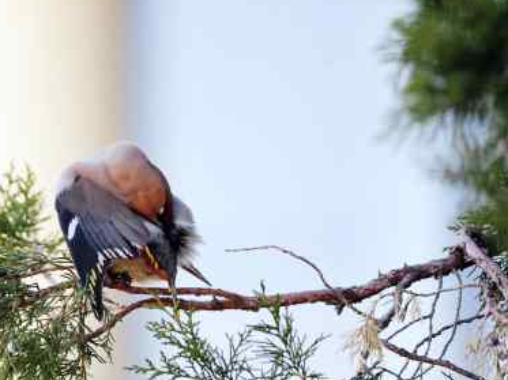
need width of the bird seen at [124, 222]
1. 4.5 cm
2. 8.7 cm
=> 2.
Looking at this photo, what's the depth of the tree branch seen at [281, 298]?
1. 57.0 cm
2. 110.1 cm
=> 2.
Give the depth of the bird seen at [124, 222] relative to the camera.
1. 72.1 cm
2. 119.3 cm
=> 2.
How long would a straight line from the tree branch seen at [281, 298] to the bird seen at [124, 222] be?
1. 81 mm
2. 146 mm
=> 2.
